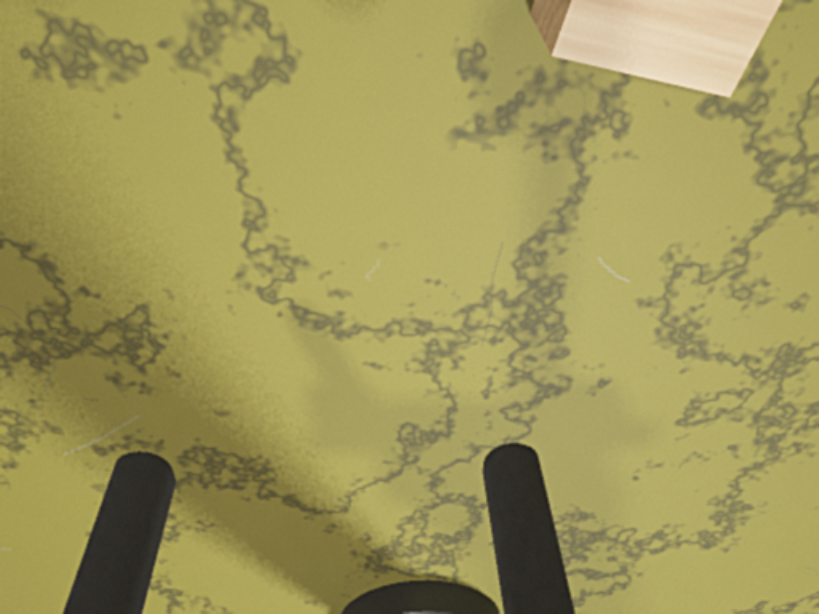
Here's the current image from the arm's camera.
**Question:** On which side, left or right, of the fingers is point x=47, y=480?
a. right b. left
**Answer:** b.

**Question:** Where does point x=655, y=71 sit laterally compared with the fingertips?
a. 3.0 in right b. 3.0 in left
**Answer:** a.

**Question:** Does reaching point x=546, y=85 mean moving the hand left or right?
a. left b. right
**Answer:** b.

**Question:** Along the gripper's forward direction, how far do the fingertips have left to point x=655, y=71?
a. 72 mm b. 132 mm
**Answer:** a.

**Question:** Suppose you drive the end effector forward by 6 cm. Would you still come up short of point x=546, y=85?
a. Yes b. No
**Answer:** a.

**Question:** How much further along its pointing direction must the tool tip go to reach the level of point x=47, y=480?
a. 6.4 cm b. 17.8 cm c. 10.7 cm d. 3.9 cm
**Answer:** c.

